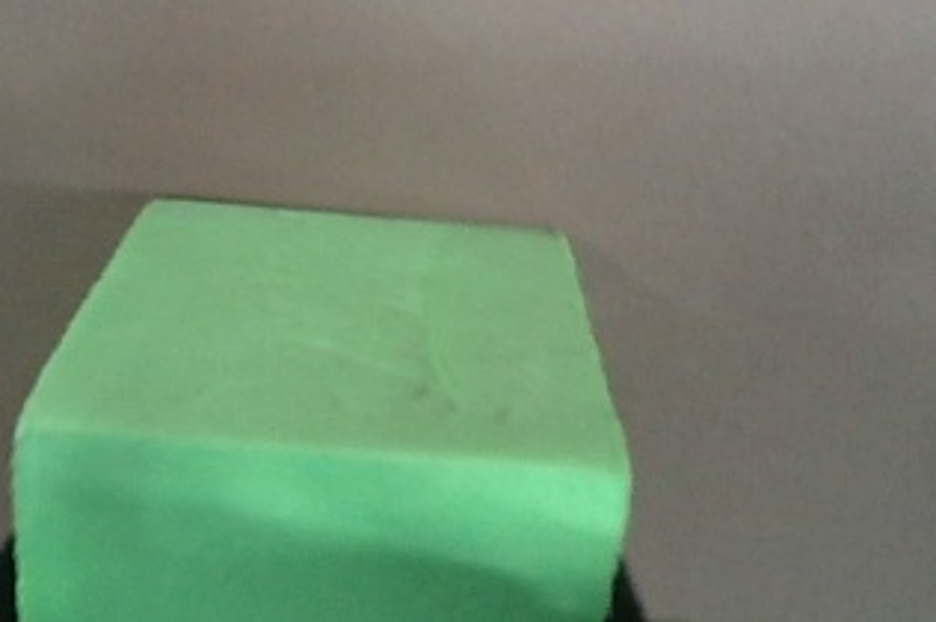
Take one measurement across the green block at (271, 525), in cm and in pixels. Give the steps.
Real span ≈ 5.9 cm
Edge pixels: (16, 525), (623, 525)
Span in the image = 623 - 16 = 607 px
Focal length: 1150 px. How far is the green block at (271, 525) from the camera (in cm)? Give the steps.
Distance = focal length × real span / span in the image = 1150 × 5.9 / 607 = 11.2 cm
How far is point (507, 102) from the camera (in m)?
0.153
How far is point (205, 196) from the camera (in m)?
0.161
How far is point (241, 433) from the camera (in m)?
0.110
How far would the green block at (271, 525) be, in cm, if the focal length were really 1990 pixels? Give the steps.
Distance = focal length × real span / span in the image = 1990 × 5.9 / 607 = 19.3 cm
